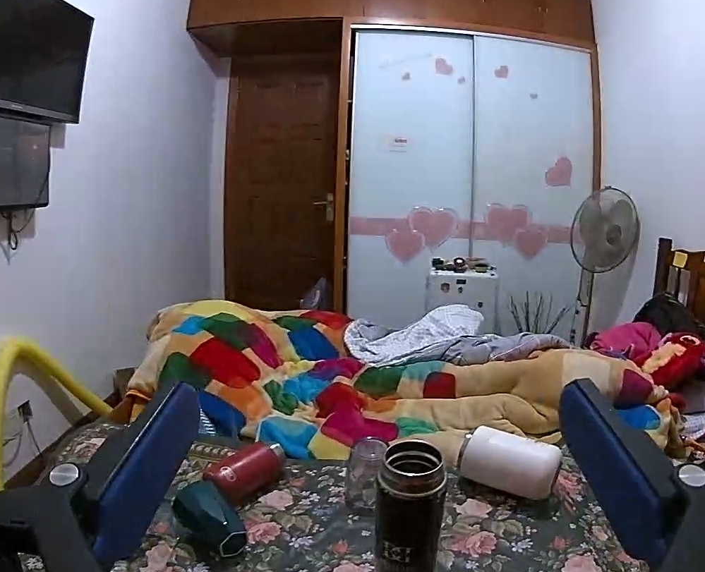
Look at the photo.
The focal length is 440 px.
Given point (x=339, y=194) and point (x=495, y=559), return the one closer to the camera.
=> point (x=495, y=559)
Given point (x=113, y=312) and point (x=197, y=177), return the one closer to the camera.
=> point (x=113, y=312)
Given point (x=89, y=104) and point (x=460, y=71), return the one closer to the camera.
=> point (x=89, y=104)
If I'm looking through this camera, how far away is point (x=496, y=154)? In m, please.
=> 2.31
